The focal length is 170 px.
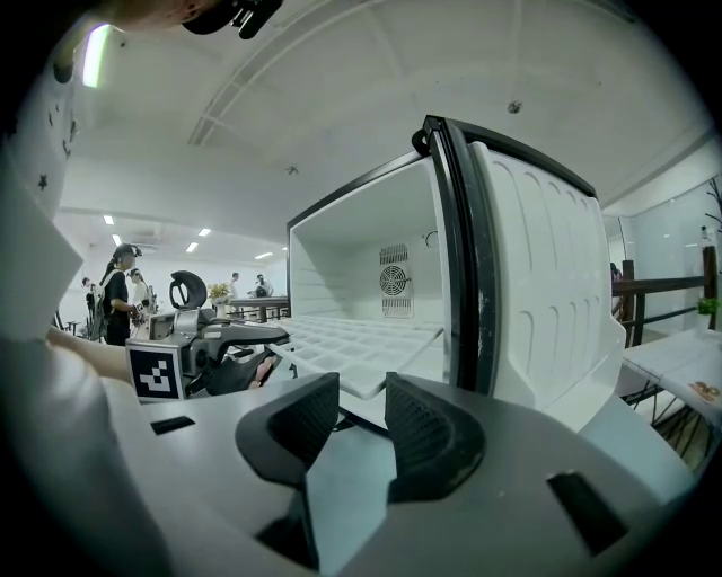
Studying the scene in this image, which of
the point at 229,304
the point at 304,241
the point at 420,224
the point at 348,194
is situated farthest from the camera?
the point at 229,304

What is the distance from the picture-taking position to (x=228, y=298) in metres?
1.189

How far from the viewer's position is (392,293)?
1.505 feet

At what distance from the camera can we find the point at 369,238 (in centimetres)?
47.3

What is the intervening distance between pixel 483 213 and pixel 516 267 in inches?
2.41

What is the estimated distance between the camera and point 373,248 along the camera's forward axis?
0.496 m

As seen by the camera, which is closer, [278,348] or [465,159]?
[465,159]

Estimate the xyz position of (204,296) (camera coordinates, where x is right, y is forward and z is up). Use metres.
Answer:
(-0.624, 0.532, -0.031)

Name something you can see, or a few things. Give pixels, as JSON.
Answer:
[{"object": "shelf", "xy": [351, 339]}]

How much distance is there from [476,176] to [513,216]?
5.8 centimetres

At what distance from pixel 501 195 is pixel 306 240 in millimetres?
434

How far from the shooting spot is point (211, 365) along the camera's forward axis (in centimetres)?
14.2

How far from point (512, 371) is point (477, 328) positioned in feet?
0.210

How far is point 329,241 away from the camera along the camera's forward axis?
48.8 centimetres

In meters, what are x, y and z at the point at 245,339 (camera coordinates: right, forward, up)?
(-0.142, 0.178, -0.062)

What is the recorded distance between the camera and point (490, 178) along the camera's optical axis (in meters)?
0.134

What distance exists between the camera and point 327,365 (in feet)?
0.432

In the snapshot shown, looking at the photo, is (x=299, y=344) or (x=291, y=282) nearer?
(x=299, y=344)
